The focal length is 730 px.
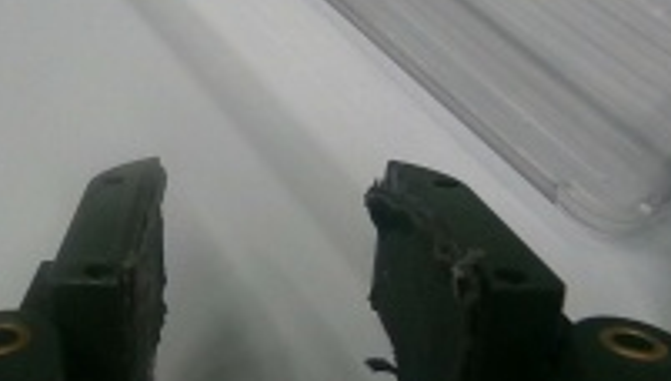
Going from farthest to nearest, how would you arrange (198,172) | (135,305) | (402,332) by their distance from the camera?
(198,172)
(402,332)
(135,305)

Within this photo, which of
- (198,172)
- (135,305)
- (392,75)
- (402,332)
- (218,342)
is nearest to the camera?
(135,305)

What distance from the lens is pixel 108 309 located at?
0.070 metres

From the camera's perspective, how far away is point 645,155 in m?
0.153

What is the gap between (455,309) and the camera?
0.256 feet

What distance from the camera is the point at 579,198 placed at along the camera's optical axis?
0.145 m

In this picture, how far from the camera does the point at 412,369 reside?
0.293ft

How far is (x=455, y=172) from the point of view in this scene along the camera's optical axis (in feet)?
0.478

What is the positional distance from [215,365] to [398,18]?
0.308 feet

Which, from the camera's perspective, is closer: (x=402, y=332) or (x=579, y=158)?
(x=402, y=332)

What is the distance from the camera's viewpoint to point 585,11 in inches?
7.01

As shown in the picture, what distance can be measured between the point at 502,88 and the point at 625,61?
2.9cm

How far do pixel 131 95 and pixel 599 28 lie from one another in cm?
10.5

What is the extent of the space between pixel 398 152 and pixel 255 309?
1.77 inches

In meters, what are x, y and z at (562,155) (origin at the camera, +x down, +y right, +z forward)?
(-0.007, 0.043, 0.151)

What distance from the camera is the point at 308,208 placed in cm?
13.7

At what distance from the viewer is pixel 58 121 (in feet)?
0.473

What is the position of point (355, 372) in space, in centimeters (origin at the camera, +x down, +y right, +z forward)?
(2.9, 0.3, 11.8)

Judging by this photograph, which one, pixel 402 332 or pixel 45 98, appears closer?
pixel 402 332

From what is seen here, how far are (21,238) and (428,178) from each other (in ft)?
0.247

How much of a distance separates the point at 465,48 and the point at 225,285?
0.079 meters

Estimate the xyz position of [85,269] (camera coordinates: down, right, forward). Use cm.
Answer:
(0.8, -2.6, 7.2)
